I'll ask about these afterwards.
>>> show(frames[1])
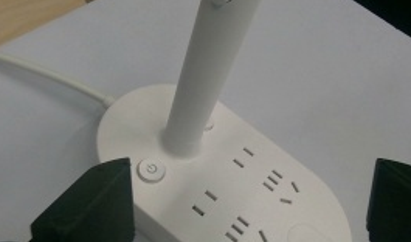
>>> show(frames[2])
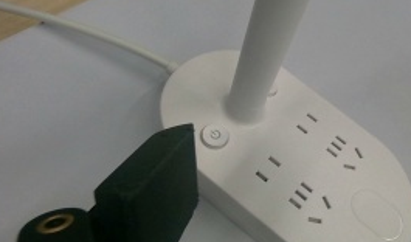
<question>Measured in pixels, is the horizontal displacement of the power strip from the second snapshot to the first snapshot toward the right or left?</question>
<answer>left</answer>
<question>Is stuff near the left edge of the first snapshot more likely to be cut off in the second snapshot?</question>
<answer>no</answer>
